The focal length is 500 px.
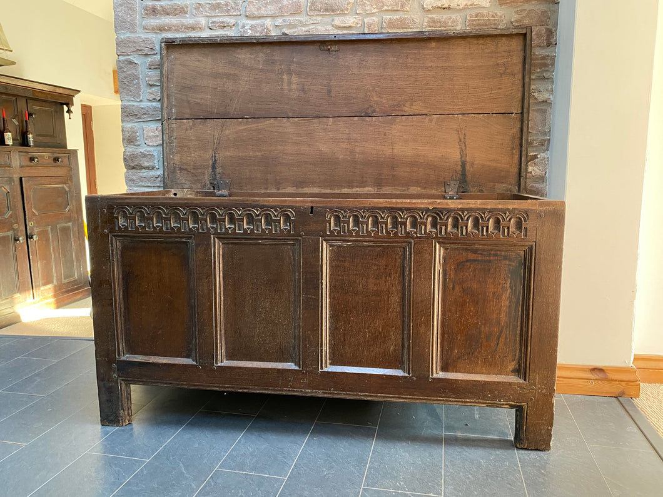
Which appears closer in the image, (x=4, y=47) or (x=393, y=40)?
(x=393, y=40)

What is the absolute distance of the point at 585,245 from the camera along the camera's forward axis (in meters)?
2.16

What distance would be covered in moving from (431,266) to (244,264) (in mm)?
668

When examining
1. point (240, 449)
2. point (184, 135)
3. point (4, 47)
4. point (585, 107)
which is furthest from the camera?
point (4, 47)

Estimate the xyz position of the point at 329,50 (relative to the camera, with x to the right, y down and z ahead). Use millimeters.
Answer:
(-7, -934, 2352)

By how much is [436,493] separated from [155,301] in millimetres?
1173

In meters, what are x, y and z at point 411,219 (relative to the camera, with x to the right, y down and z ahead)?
(0.27, -0.10, 1.69)

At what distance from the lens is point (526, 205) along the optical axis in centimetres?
163

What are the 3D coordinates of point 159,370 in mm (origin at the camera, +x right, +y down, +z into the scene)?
(-649, 461, 1882)

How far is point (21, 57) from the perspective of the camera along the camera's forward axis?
420 centimetres

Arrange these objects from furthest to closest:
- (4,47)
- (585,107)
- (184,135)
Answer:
(4,47) > (184,135) > (585,107)

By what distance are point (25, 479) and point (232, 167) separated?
5.03ft

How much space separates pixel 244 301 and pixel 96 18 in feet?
15.8

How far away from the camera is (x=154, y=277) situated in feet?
6.08

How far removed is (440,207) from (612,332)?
1.13 meters

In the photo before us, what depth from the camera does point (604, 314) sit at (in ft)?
7.17

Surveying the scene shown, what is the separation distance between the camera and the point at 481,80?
227cm

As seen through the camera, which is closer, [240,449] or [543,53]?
[240,449]

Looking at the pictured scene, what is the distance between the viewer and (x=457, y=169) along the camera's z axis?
2.33 m

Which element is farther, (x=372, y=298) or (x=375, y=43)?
(x=375, y=43)

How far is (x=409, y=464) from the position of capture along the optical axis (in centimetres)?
166

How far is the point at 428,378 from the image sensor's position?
1743 mm

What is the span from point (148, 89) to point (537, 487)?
242 centimetres
